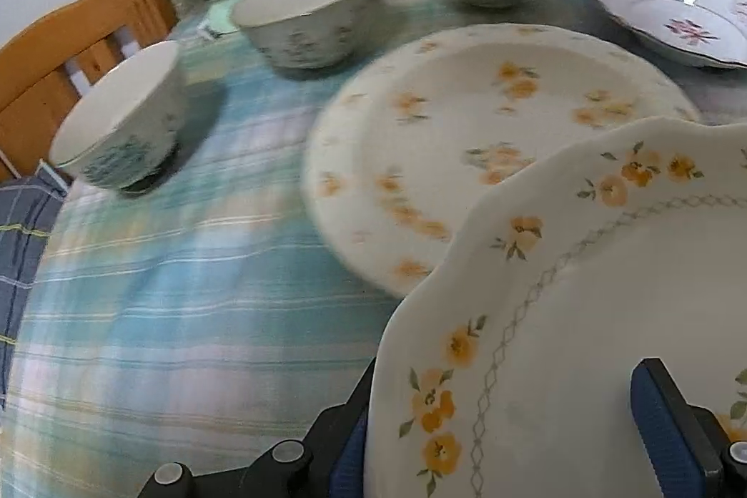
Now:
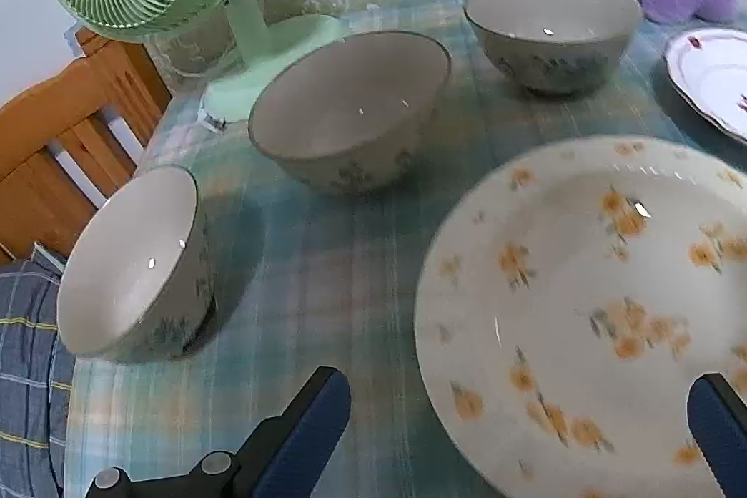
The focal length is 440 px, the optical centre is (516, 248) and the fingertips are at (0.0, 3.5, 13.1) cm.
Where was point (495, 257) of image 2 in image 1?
[392, 98]
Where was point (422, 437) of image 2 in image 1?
[304, 240]
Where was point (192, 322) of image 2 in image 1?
[156, 151]
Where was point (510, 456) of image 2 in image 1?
[351, 226]
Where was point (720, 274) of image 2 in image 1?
[597, 130]
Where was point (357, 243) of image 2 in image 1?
[300, 106]
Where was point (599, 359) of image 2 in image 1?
[466, 183]
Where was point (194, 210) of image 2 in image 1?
[173, 65]
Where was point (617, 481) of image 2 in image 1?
[436, 257]
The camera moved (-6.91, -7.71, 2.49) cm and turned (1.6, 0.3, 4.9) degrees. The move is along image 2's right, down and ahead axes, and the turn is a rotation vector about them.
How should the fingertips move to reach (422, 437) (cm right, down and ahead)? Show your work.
Match in image 1: (304, 240)
Lens distortion: too large to triangulate
Estimated depth ≈ 18.8 cm
Right of the camera ≈ -4.4 cm
Down from the camera ≈ 8.8 cm
Offset = (right, down, depth) − fingertips = (-4.4, 8.8, 18.8) − (0.0, 3.5, 13.1) = (-4.4, 5.3, 5.7) cm
Between the fingers? no
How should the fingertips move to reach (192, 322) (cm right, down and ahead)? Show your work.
Match in image 1: (156, 151)
Lens distortion: too large to triangulate
Estimated depth ≈ 18.5 cm
Right of the camera ≈ -17.2 cm
Down from the camera ≈ 3.9 cm
Offset = (right, down, depth) − fingertips = (-17.2, 3.9, 18.5) − (0.0, 3.5, 13.1) = (-17.2, 0.4, 5.4) cm
Between the fingers? no
